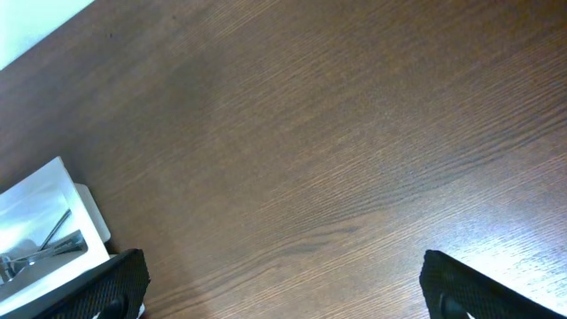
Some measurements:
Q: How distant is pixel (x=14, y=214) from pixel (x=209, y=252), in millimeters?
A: 256 mm or so.
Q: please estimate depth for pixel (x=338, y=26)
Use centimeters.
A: It's about 32.6 cm away.
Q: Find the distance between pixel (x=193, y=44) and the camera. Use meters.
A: 0.357 m.
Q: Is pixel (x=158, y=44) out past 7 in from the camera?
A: Yes
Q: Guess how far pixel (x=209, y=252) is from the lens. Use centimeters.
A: 34.9 cm or so.
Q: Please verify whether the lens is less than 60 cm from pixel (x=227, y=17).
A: Yes
